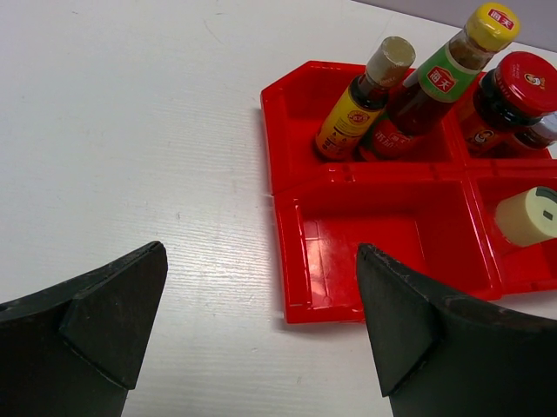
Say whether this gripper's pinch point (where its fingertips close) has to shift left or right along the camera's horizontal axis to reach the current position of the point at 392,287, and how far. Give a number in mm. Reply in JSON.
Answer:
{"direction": "right", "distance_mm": 42}

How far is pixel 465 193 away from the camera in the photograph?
313mm

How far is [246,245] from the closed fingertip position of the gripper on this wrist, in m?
0.186

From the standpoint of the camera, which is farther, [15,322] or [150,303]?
[150,303]

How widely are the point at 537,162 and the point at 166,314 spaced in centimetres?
39.1

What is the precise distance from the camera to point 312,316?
27.8 cm

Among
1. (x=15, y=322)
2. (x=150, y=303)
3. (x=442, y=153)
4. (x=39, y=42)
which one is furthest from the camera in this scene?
(x=39, y=42)

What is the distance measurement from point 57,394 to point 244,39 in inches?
16.63

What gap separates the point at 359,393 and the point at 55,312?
12.01 inches

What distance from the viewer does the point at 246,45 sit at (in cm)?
41.3

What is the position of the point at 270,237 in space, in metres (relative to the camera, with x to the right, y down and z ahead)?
(-0.002, 0.026, 0.341)

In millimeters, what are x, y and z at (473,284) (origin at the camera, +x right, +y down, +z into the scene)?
(180, 65, 302)

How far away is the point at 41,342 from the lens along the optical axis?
70 millimetres

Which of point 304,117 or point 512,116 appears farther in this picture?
point 304,117

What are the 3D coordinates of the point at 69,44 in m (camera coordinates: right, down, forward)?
(-0.219, -0.181, 0.364)

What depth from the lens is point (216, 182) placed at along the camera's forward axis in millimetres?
348

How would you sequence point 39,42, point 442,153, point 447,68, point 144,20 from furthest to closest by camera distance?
point 144,20, point 39,42, point 442,153, point 447,68

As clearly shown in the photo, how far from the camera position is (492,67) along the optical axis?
494mm

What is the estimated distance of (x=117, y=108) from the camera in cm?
35.2

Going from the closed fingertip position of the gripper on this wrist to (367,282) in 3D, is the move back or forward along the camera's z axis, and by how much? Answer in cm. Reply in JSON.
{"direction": "back", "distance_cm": 1.9}

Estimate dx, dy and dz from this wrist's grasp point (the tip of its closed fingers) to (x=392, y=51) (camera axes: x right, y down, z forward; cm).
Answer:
(9.3, -13.4, 9.8)

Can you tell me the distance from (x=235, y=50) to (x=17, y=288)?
0.332 meters

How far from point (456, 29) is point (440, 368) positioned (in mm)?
580

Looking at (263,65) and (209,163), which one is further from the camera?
(263,65)

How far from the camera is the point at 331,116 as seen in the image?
327 mm

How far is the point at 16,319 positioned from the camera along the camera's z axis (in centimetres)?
6.5

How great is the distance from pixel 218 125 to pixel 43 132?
0.170 m
